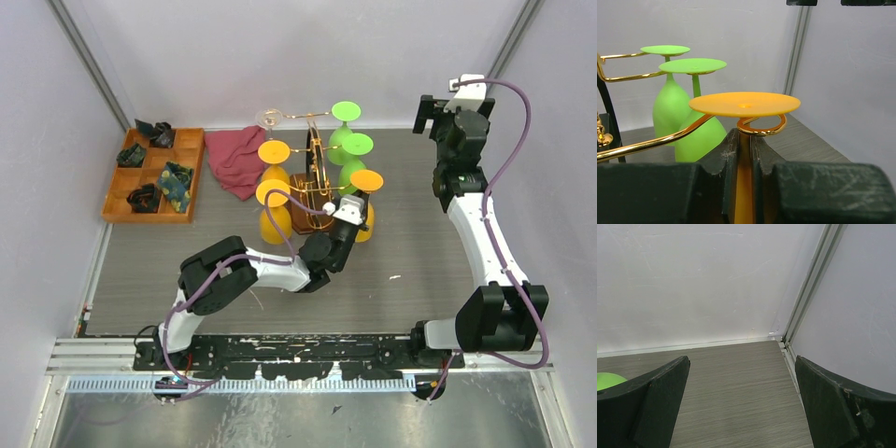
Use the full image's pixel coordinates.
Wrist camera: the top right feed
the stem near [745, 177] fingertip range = 1.7 inches
